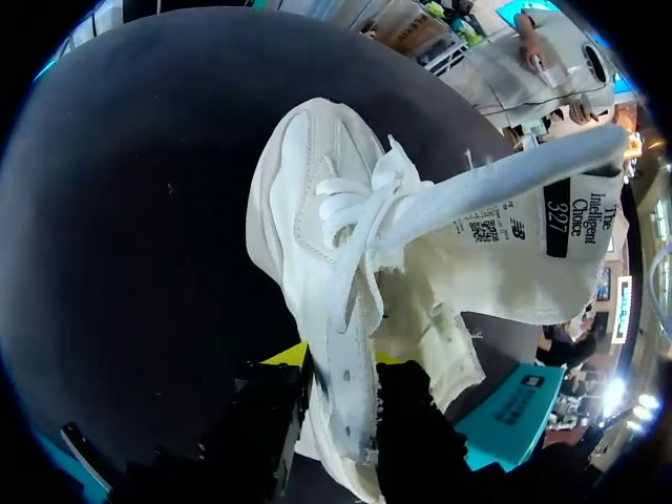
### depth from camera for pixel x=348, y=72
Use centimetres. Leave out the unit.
20.5

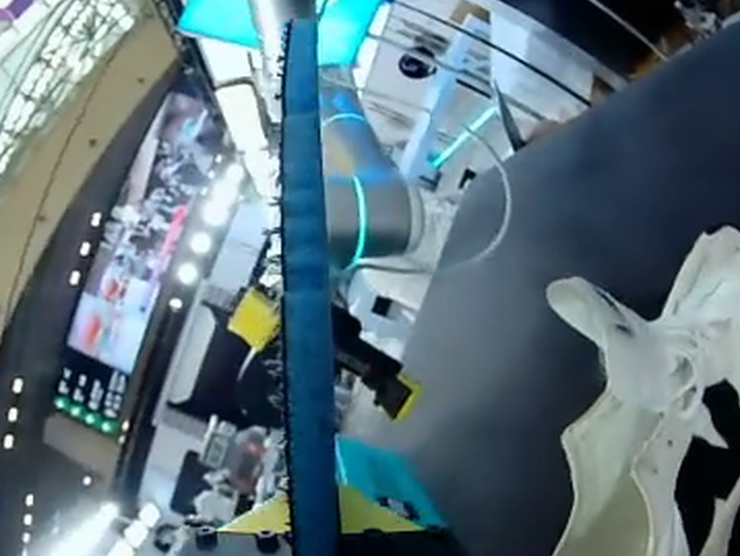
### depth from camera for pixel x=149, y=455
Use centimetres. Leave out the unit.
580.9

